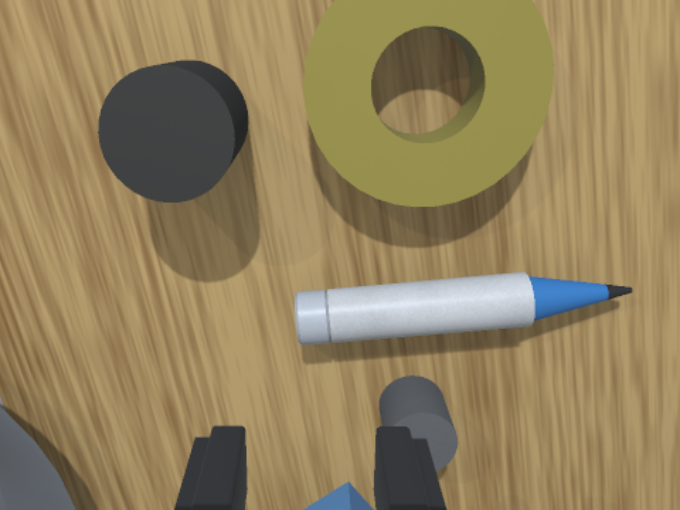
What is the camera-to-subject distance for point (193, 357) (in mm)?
229

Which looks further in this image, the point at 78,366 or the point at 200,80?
the point at 78,366

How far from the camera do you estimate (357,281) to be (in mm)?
222

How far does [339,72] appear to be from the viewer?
0.181 m

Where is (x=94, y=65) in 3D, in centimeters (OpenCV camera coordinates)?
(-7.6, -5.8, 19.6)

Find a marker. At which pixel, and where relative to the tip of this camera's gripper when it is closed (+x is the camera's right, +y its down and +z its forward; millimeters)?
(439, 306), offset (37, -20, 93)

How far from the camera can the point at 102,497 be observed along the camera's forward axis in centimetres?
24.7

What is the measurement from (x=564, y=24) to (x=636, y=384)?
128 mm

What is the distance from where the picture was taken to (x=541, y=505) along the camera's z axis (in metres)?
0.254

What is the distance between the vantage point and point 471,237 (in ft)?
0.717

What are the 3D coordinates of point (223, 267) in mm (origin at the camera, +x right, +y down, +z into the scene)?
(-40, 4, 219)

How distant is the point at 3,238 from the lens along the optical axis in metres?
0.212

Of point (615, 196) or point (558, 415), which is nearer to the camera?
point (615, 196)

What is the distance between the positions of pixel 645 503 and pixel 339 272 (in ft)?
0.497

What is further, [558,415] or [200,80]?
[558,415]

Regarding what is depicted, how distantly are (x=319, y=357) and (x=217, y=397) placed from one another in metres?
0.041

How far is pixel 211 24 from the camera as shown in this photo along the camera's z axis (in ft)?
0.636

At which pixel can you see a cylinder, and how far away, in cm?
(173, 129), 16.7 cm

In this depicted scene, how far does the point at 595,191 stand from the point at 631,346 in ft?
0.193
